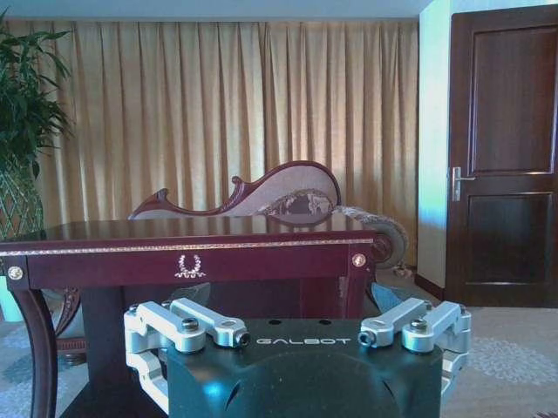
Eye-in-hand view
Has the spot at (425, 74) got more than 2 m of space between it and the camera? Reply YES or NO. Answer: YES
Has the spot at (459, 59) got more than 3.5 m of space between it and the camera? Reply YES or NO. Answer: NO
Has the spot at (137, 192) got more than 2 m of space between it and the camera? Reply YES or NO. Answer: YES
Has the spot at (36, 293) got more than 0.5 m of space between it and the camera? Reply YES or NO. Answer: YES
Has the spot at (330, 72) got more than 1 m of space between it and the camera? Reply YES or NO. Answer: YES
